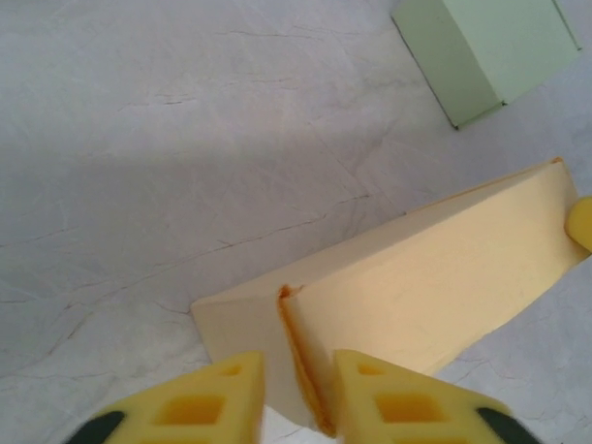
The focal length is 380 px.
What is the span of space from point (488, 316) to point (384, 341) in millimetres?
44

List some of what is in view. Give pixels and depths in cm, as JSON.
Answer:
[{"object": "paper box", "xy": [446, 274], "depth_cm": 11.8}, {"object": "green box", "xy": [484, 51], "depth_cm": 26.5}]

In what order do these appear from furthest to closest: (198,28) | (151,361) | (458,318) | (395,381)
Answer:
(198,28) → (151,361) → (458,318) → (395,381)

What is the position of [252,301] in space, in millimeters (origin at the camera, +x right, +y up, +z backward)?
(-13, -24, -112)

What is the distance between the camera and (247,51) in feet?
0.743

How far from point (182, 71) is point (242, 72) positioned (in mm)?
35

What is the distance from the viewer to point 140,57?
0.196 metres

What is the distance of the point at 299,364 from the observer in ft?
0.311

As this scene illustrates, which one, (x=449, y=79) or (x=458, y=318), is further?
(x=449, y=79)

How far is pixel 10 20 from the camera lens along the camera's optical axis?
0.172 metres

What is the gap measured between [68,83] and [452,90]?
0.816 ft

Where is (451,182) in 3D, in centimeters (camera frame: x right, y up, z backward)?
(11.6, 2.9, -28.2)

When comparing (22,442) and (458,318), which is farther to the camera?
(22,442)

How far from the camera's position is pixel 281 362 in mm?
104

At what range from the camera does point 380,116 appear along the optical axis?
26.4cm

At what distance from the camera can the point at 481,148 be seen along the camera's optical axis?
0.306m

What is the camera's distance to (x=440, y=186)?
0.904 feet

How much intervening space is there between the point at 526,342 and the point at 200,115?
0.278m
